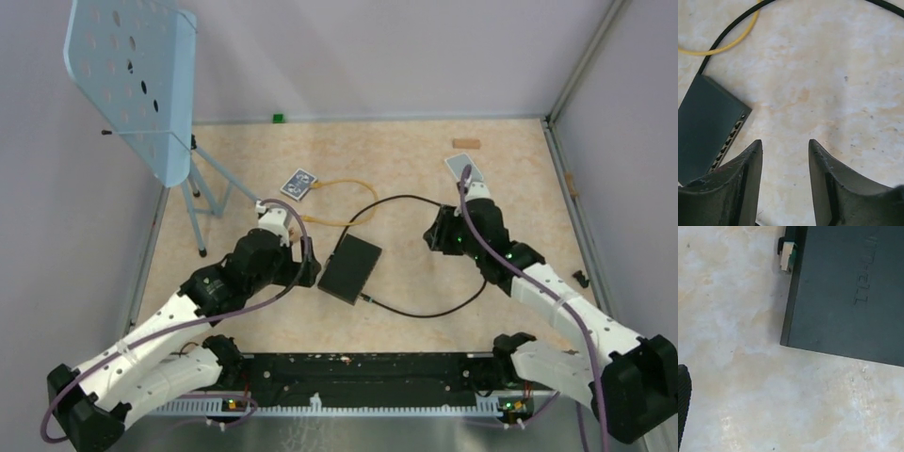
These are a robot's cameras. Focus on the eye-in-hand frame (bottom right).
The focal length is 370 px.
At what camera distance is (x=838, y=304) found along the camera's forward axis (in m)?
0.27

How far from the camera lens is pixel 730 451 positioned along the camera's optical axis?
0.28m

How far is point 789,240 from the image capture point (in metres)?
0.28

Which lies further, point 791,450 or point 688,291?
point 791,450

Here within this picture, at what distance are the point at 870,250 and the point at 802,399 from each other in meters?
0.13

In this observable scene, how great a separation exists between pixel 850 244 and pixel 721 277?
0.10 meters

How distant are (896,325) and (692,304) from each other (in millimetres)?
155

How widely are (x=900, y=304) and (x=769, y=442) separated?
14.8 centimetres

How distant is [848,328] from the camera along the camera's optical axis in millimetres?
277

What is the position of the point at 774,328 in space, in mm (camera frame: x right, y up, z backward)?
(-13, 9, -290)

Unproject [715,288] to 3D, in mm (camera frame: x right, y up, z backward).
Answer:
(-56, 38, -278)

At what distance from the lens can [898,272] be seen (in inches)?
11.22

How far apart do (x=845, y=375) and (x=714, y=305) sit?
0.12 metres

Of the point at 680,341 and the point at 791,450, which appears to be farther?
the point at 791,450

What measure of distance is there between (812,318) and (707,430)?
0.374 feet

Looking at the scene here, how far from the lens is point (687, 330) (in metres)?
0.28

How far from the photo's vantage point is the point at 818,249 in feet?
0.88

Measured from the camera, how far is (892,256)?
0.930ft

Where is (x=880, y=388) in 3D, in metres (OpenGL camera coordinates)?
(0.075, -0.041, -0.312)

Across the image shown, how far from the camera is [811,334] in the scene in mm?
270
